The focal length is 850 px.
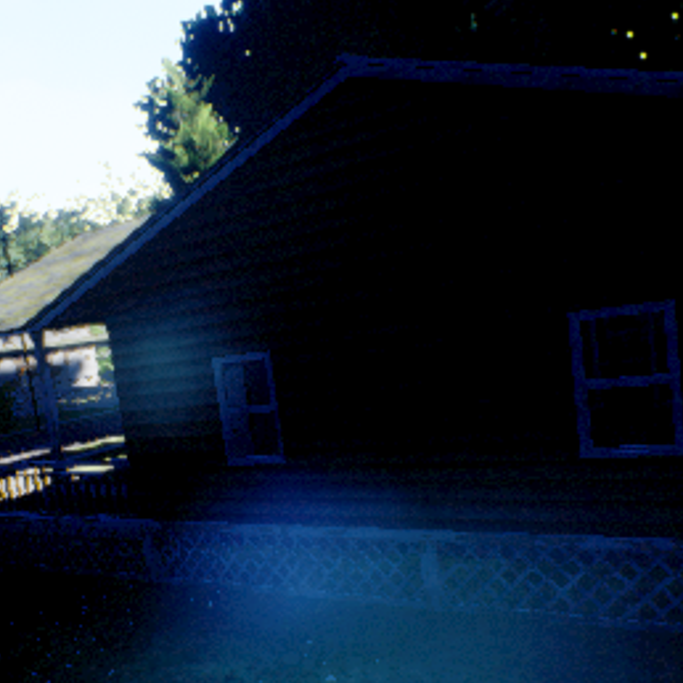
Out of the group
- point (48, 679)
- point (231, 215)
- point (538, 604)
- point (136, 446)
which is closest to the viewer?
point (48, 679)

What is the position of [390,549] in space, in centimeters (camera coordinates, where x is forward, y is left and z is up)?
(1112, -61, -277)

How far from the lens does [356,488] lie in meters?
11.2

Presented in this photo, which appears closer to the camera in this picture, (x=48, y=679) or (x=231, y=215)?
(x=48, y=679)

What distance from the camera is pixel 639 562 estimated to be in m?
9.60

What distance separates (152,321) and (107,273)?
98cm

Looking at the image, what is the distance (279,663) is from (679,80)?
7.10m

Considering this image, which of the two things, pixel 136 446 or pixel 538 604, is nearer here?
pixel 538 604

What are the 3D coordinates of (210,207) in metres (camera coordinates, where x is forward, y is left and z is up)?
(11.99, 1.88, 1.82)

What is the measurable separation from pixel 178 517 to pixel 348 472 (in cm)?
327

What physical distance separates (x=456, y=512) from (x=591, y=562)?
1.62 m

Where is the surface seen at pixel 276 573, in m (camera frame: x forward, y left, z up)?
(12.13, 0.97, -3.42)

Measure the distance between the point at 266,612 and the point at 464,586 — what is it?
2741mm

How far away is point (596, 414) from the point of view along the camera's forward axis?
62.6 feet

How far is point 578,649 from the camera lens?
9219 mm

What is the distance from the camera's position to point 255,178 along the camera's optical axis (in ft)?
37.9

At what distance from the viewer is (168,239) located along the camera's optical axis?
12.4 meters

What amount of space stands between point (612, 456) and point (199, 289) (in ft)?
19.6

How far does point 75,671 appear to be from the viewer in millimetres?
9841

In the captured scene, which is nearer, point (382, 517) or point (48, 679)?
point (48, 679)

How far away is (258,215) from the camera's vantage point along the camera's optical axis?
1160 centimetres

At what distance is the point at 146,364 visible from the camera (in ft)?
42.4

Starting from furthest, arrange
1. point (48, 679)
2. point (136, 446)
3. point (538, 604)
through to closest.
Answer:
point (136, 446)
point (538, 604)
point (48, 679)
